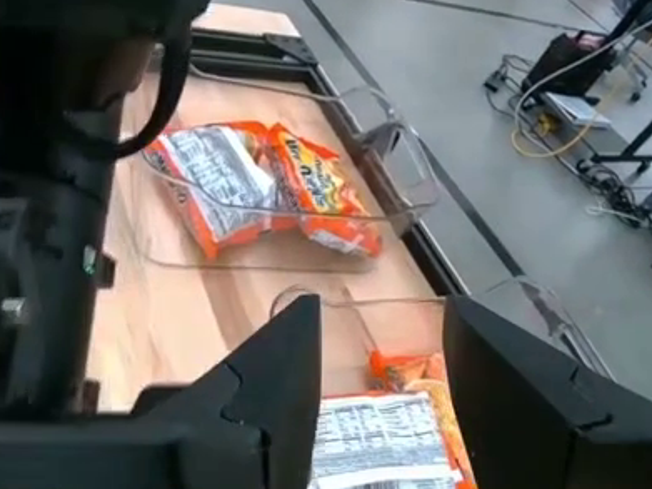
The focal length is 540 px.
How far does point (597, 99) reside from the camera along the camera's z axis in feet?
11.015

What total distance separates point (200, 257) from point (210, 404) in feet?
1.396

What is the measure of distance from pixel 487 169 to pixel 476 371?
268.4 cm

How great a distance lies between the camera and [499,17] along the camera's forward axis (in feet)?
14.355

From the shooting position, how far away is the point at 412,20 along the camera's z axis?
3609 mm

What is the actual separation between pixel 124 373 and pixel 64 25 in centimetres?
30.8

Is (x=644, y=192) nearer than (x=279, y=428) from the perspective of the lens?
No

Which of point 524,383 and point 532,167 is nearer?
point 524,383

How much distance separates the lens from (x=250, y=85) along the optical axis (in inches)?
26.91

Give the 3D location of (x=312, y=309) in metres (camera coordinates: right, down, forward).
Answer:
(-0.002, 0.012, 0.098)

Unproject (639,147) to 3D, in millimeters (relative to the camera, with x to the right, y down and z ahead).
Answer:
(1817, -560, 3073)

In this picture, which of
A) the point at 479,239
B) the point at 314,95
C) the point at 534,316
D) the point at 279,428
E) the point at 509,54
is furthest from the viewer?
the point at 509,54

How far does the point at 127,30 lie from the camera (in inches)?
5.23

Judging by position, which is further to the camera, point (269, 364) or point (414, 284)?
point (414, 284)

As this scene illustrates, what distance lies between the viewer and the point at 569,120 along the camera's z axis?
10.057ft

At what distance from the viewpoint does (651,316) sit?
7.474 ft

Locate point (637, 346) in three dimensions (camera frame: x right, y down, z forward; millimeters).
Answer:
(1227, 400, 2110)

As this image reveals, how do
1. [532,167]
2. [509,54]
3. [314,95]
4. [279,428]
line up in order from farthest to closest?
1. [509,54]
2. [532,167]
3. [314,95]
4. [279,428]

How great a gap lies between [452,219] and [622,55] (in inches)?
72.44

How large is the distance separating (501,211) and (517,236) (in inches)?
5.85

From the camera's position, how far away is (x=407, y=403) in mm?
393

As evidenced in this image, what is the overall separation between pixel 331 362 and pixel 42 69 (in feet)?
1.175

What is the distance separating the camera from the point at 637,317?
7.332 ft
